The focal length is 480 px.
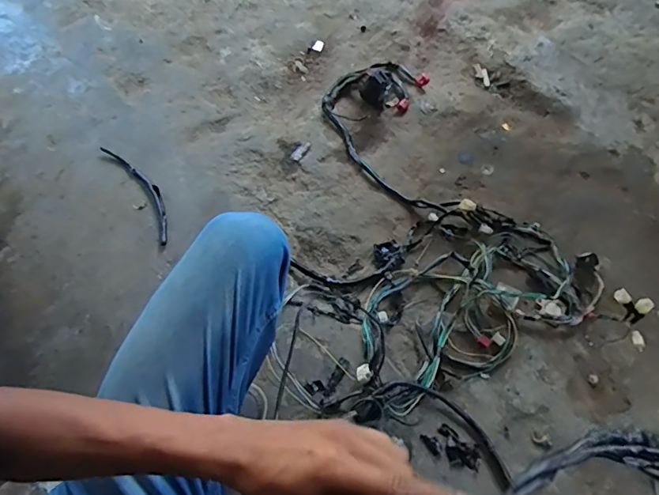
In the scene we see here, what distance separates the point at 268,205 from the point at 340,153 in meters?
0.202

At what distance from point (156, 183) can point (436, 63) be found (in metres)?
0.719

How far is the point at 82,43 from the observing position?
3.767 ft

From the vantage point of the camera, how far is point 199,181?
0.980 meters

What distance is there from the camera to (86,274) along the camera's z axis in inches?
35.90

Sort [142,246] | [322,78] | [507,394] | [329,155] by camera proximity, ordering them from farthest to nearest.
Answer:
[322,78]
[329,155]
[142,246]
[507,394]

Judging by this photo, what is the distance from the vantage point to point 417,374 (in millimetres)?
824

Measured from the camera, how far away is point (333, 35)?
3.918 ft

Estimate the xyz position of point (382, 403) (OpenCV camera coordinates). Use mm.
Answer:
(87, 256, 785)

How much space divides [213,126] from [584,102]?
2.742 ft

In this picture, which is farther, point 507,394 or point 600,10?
point 600,10

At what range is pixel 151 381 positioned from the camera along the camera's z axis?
502mm

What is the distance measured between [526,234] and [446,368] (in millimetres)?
331

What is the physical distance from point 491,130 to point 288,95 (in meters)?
0.471

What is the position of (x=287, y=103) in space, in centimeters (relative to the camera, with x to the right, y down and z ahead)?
(-9.8, -33.4, 111.5)

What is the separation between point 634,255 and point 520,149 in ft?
1.026

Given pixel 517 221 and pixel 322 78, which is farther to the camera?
pixel 322 78

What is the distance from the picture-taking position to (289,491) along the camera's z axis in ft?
1.112

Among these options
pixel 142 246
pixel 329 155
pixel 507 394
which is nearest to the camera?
pixel 507 394

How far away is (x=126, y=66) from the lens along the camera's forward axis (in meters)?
1.127

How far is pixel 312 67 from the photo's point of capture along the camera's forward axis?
3.820 ft

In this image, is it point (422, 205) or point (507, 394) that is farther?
point (422, 205)

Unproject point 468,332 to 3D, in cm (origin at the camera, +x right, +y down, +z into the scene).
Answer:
(25.1, 15.4, 86.8)
